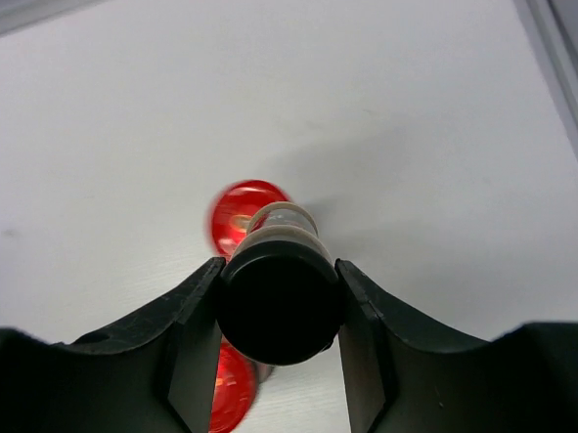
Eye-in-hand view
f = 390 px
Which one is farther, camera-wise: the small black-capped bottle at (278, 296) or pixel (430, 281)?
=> pixel (430, 281)
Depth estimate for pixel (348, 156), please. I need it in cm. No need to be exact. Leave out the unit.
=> 41
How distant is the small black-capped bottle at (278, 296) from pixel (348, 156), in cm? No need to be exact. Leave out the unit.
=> 32
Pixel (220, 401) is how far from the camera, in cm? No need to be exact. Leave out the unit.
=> 27
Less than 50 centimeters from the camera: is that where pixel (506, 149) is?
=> Yes
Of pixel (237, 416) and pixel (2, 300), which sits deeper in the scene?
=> pixel (2, 300)
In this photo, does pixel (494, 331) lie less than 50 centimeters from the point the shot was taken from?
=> Yes
